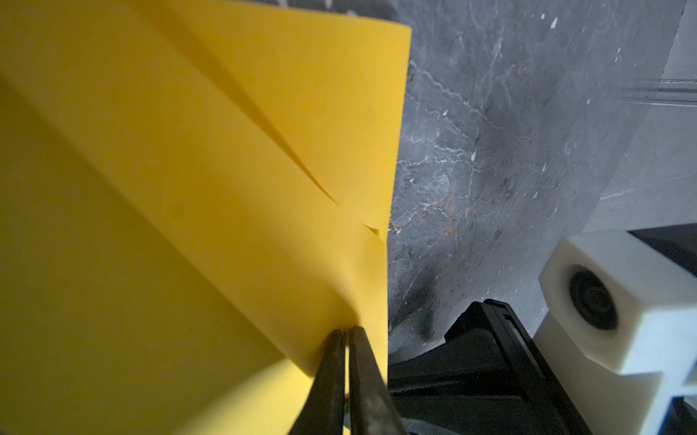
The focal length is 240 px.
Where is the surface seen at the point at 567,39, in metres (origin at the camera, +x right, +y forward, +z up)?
(0.129, 0.142, 0.091)

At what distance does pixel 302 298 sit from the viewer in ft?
0.25

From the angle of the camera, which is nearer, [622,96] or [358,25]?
[358,25]

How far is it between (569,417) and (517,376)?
0.02 meters

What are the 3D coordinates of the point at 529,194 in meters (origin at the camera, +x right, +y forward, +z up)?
(0.149, 0.200, 0.009)

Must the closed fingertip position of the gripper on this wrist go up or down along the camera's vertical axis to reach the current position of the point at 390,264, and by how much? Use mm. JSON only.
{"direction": "up", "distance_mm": 27}

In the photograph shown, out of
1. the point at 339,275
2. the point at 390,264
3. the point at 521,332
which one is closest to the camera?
the point at 339,275

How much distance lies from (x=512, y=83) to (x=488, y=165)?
0.125ft

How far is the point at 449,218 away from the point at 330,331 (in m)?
0.08

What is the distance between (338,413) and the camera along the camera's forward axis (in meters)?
0.06

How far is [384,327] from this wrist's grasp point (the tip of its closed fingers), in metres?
0.03

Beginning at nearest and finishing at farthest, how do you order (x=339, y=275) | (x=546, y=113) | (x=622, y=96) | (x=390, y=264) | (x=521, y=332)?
(x=339, y=275) → (x=390, y=264) → (x=521, y=332) → (x=546, y=113) → (x=622, y=96)

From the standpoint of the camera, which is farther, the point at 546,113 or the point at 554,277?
the point at 546,113

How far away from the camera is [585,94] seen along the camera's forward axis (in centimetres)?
20.1

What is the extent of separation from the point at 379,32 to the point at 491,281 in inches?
8.90

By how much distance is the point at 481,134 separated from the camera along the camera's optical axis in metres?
0.12

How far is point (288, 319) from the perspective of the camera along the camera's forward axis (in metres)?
0.08

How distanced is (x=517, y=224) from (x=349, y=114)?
0.21 m

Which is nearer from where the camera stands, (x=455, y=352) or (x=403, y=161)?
(x=403, y=161)

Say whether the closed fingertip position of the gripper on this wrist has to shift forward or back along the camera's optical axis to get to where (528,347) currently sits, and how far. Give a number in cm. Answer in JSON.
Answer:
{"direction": "forward", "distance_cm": 3.2}

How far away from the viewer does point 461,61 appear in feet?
0.30

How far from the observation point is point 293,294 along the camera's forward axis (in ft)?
0.24

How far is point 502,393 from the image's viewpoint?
4.54 inches

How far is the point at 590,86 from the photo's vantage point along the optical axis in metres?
0.20

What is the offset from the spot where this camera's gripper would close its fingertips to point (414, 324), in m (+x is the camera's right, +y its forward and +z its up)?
(0.042, 0.056, -0.018)

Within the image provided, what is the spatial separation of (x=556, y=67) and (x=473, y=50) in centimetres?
9.6

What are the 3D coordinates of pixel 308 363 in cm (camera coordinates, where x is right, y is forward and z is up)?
(-1.4, 8.7, -5.3)
